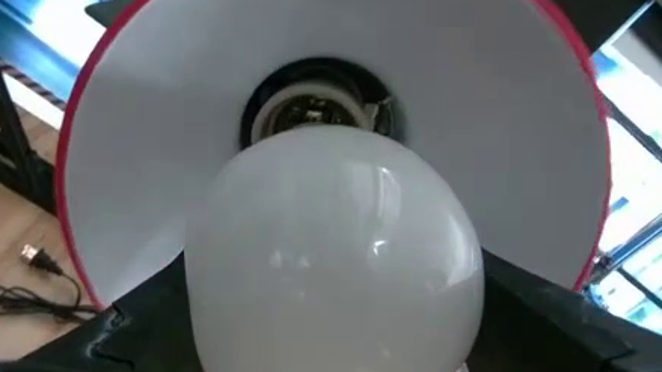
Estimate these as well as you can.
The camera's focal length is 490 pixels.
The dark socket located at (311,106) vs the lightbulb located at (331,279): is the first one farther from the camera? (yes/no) yes
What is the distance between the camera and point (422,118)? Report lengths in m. 0.148 m
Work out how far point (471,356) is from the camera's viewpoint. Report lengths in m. 0.092 m
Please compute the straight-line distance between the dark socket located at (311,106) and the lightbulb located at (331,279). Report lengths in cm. 7.9 cm
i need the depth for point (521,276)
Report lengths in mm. 87 mm
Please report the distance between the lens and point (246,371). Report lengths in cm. 7.9 cm
